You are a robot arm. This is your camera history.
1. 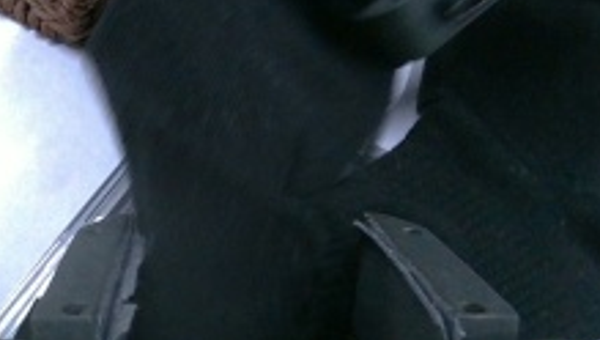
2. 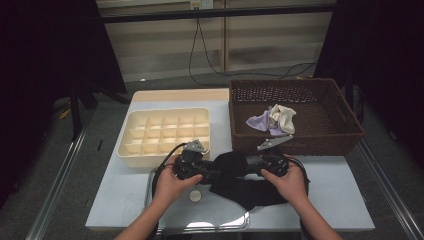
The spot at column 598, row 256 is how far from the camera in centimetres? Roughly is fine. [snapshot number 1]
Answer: Close to 19 cm.
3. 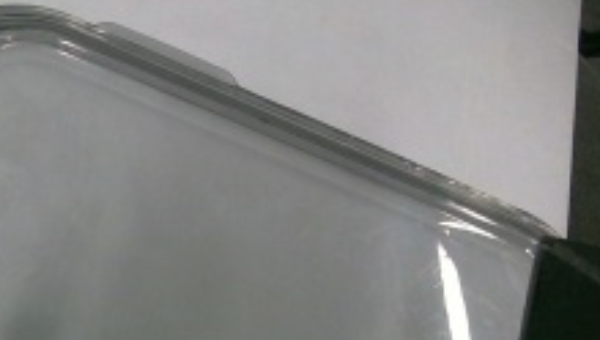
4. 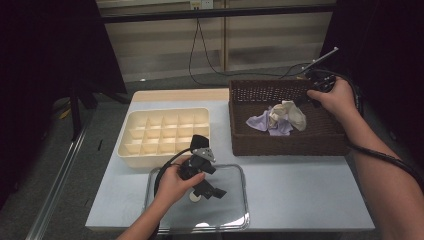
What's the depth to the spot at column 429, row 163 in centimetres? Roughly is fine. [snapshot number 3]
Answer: Roughly 20 cm from the viewpoint.
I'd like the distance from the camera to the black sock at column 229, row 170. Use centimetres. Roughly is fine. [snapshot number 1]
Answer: 10 cm, roughly.
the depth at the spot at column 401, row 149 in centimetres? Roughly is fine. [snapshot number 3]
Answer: Approximately 19 cm.
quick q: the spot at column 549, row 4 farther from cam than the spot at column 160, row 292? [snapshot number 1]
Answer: yes
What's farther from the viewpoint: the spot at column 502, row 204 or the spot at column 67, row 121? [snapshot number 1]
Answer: I think the spot at column 502, row 204.
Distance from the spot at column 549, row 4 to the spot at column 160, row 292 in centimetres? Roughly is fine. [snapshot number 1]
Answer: About 22 cm.
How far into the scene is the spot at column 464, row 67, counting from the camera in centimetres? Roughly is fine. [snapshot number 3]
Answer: About 22 cm from the camera.
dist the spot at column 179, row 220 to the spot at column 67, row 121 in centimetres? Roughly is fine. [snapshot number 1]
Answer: Roughly 8 cm in a straight line.
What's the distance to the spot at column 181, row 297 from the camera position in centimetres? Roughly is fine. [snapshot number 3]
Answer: Close to 14 cm.
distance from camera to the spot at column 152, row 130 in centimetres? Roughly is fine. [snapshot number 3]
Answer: Around 16 cm.
